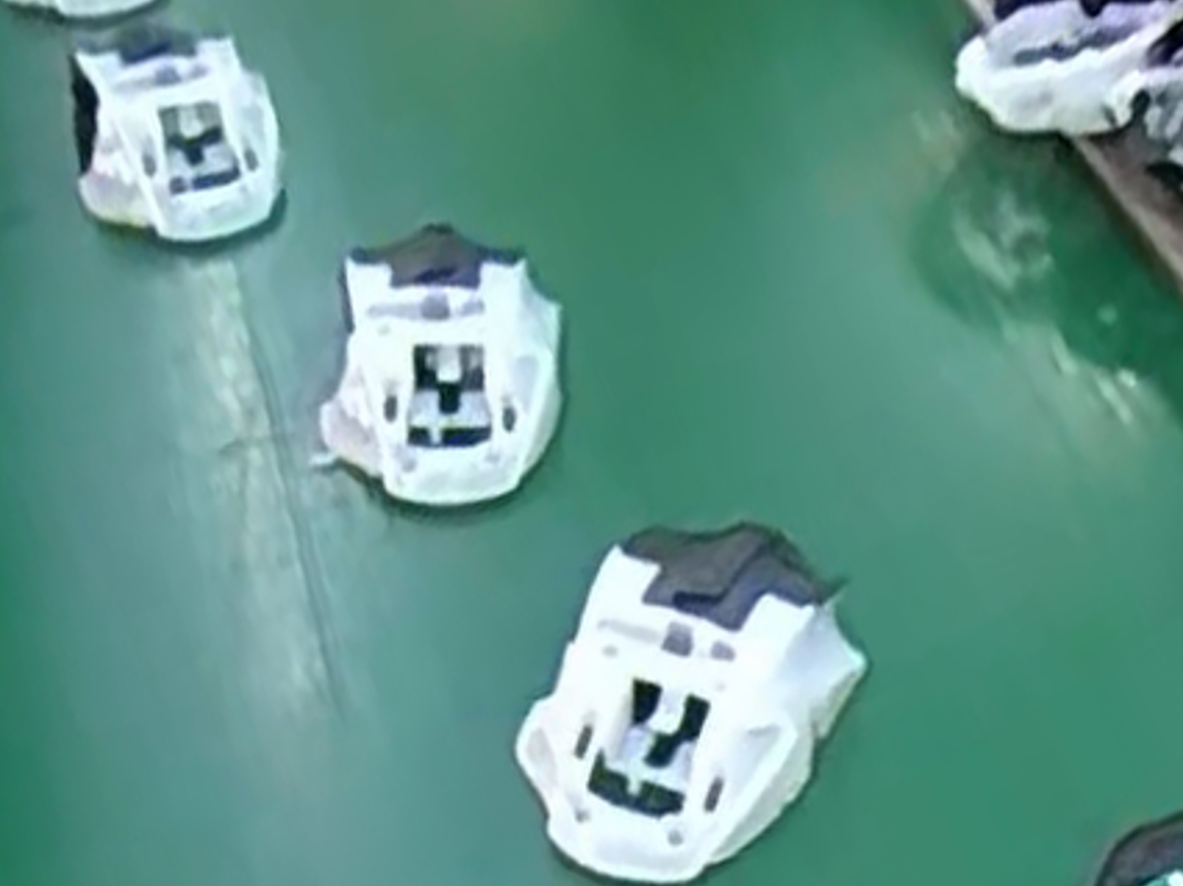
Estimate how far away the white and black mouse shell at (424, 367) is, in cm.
62.2
